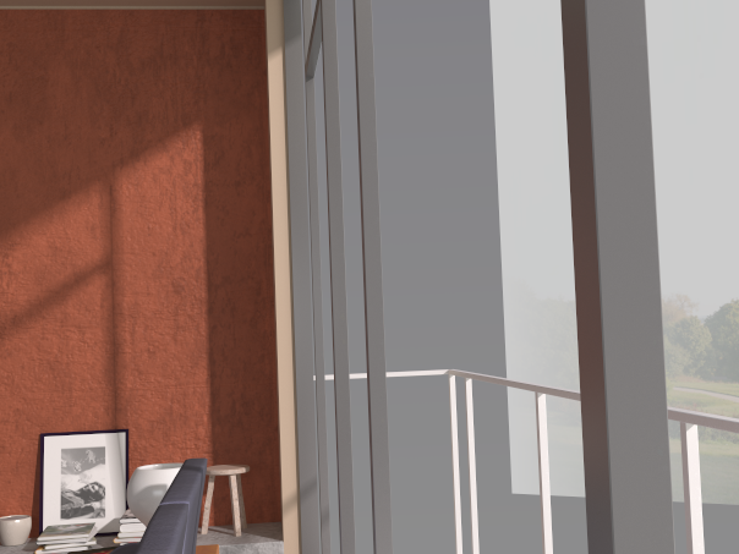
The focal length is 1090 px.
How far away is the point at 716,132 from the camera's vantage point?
21.1m

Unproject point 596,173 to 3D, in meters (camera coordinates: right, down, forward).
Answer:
(0.13, -0.06, 0.61)

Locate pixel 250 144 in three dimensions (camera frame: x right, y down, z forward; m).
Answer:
(-0.67, -0.74, 6.11)

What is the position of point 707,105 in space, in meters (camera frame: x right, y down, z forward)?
(6.68, -3.38, 21.17)

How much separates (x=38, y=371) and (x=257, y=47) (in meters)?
2.15

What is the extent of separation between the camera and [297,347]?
5469mm

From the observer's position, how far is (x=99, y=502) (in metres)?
5.85

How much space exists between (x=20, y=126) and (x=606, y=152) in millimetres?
5790

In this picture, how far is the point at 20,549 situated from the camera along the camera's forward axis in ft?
18.2

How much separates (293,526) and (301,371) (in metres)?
0.77

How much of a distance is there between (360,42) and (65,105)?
13.3ft

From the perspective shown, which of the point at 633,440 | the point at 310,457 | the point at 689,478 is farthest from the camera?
the point at 310,457

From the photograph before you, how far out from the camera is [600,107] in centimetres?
62

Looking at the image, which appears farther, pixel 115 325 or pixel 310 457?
pixel 115 325

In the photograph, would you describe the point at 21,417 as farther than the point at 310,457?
Yes

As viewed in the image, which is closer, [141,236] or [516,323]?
[141,236]

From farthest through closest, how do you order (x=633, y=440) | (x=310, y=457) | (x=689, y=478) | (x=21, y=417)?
(x=21, y=417) > (x=310, y=457) > (x=689, y=478) > (x=633, y=440)

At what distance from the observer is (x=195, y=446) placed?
5987mm

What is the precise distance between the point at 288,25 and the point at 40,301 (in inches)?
79.1

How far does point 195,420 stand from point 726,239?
16963 mm

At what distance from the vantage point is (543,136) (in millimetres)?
23130

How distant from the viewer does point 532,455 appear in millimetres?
23132

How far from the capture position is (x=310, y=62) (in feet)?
14.2
